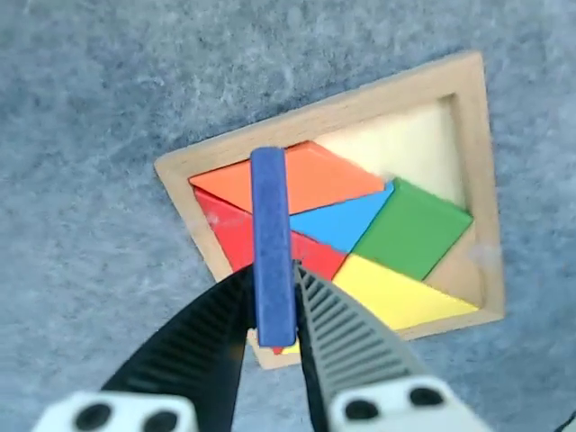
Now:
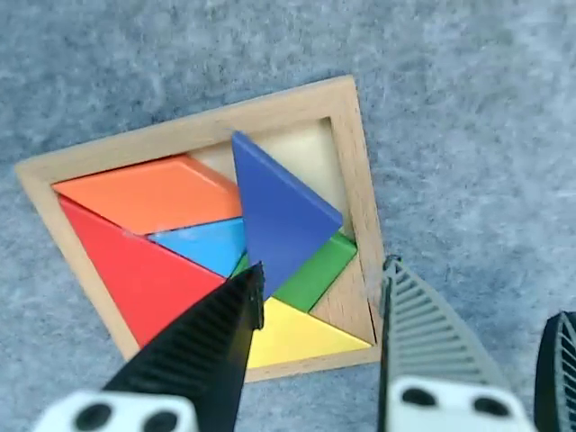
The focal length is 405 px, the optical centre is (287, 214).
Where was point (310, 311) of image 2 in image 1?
[423, 279]
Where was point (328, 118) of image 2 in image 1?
[453, 94]
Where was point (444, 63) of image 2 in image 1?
[562, 32]
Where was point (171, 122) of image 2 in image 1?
[298, 111]
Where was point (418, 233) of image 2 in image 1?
[525, 198]
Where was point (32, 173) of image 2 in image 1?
[171, 168]
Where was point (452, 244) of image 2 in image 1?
[558, 207]
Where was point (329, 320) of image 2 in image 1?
[442, 287]
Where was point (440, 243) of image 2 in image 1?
[546, 207]
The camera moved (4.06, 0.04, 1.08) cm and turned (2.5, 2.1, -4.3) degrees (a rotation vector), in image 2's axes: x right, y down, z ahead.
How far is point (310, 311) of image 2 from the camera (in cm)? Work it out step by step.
In image 1: (423, 279)
Lens distortion: small
With the camera's turn undone = (423, 279) rotated by (-2.5, -2.1, 4.3) degrees = (402, 306)
Disparity in x = 402 - 310 = 92 px
Pixels from centre = 402 - 287 = 115 px
Depth = (focal length * move right - pixels from centre * move ahead) / disparity = (405 * 4.06 - 115 * 1.08) / 92 = (1644.3 - 124.2) / 92 = 1520.1 / 92 = 16.5 cm
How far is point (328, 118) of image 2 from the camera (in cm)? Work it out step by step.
In image 1: (453, 94)
Lens distortion: small
With the camera's turn undone = (453, 94) rotated by (-2.5, -2.1, 4.3) degrees = (442, 126)
Disparity in x = 442 - 328 = 114 px
Pixels from centre = 442 - 287 = 155 px
Depth = (focal length * move right - pixels from centre * move ahead) / disparity = (405 * 4.06 - 155 * 1.08) / 114 = (1644.3 - 167.4) / 114 = 1476.9 / 114 = 13.0 cm
